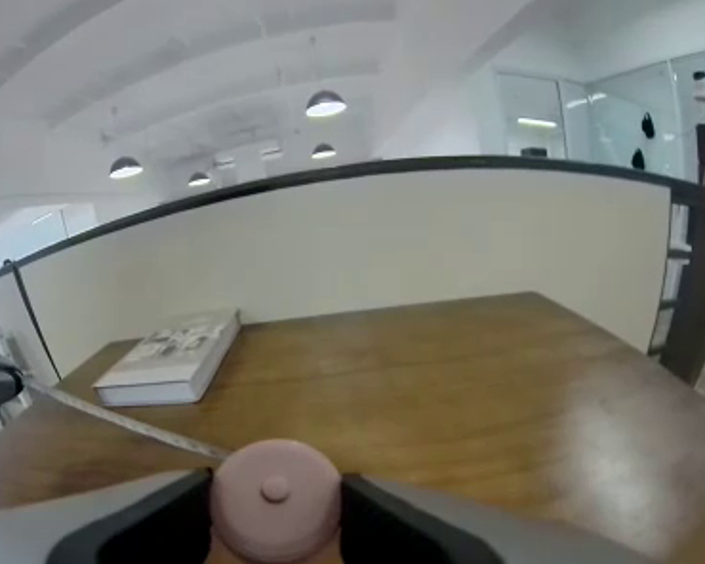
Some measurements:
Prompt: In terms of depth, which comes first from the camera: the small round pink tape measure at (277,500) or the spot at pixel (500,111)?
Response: The small round pink tape measure at (277,500)

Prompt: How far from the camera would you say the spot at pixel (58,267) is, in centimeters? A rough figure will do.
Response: 47 centimeters

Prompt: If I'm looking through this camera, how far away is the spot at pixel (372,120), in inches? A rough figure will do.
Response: 192 inches

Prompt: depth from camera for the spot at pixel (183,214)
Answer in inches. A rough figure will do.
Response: 20 inches

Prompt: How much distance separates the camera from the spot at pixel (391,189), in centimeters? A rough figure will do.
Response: 54 centimeters

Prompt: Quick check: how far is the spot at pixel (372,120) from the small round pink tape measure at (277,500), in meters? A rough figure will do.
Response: 5.61 meters

